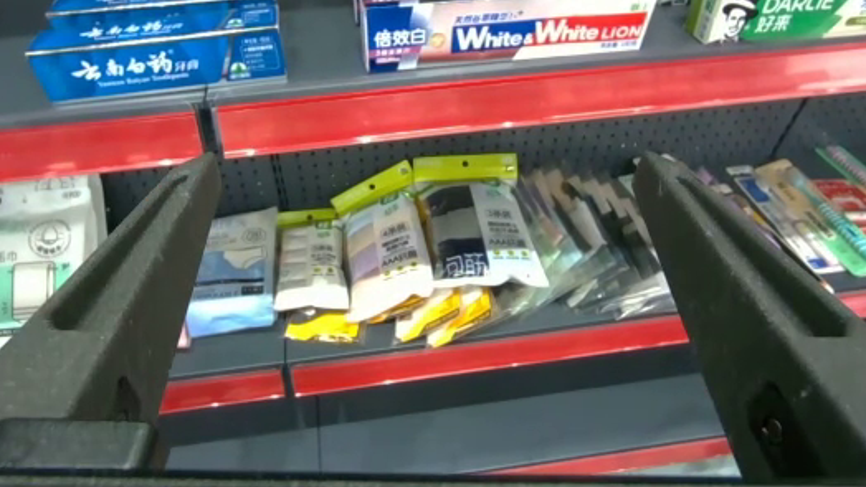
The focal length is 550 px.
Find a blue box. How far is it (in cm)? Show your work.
Location: (124, 58)
Edges: (31, 63), (279, 40)
Span in pixels = √((279 - 31)² + (63 - 40)²) = 249 px
Actual span ≈ 17.7 cm
Distance = focal length · actual span / span in pixels = 550 · 17.7 / 249 = 39.1 cm
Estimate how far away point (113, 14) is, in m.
0.42
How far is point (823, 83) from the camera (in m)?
0.45
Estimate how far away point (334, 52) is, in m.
0.46
